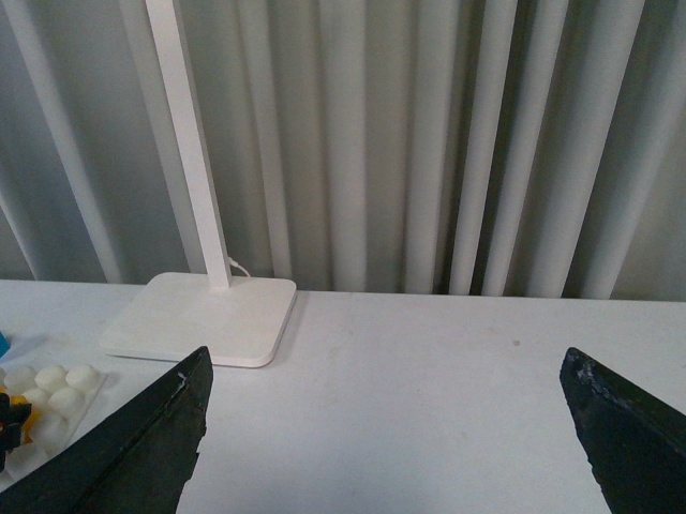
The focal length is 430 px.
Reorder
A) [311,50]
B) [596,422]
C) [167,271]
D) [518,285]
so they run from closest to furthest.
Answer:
[596,422] < [311,50] < [518,285] < [167,271]

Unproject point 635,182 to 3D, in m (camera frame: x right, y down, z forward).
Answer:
(0.339, -0.093, 0.492)

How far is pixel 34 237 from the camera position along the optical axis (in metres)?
0.626

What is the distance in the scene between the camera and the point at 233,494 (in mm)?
342

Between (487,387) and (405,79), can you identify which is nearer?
(487,387)

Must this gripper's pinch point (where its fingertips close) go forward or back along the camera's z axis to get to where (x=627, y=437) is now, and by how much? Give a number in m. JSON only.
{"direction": "back", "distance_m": 0.022}

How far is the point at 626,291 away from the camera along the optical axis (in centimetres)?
60.9

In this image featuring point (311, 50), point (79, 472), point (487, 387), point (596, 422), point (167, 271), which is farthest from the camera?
point (167, 271)

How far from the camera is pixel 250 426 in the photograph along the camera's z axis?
0.397 metres

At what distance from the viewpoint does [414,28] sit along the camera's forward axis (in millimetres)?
464

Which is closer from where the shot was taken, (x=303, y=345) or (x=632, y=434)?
(x=632, y=434)

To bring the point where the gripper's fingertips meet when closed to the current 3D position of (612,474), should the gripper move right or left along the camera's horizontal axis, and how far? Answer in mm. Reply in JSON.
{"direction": "right", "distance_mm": 45}

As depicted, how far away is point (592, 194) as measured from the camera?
0.536m

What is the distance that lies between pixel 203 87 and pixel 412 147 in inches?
10.67

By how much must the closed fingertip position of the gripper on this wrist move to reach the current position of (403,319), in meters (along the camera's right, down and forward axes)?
(0.067, 0.049, 0.435)

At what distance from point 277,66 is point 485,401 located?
17.18 inches

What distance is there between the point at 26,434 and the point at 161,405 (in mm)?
391

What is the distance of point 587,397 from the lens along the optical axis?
0.089 metres

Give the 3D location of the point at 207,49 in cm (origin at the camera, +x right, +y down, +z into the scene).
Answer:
(-16.3, -25.5, 50.7)

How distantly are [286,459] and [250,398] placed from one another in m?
0.081

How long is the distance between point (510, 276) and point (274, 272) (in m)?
0.341

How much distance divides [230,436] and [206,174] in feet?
0.886

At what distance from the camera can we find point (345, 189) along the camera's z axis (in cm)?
55.0

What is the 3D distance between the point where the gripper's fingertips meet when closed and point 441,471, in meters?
0.306

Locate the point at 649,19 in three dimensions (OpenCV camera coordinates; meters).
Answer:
(0.316, -0.251, 0.438)

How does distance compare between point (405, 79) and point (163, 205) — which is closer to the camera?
point (405, 79)

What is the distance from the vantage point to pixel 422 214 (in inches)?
21.67
